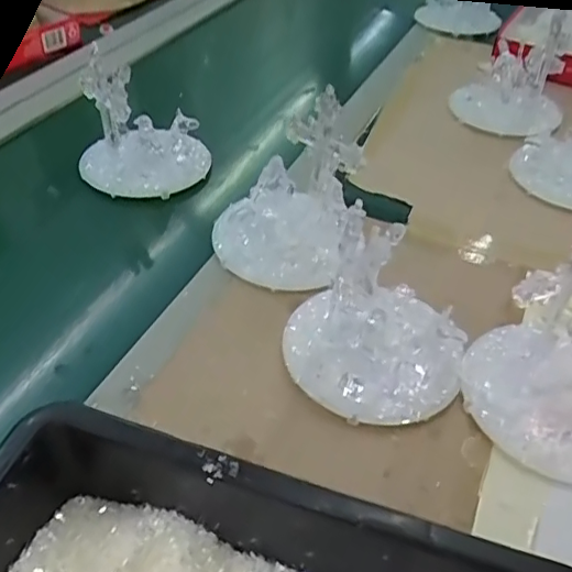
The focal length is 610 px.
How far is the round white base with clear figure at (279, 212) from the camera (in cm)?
50.1
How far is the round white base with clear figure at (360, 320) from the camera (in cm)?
42.1
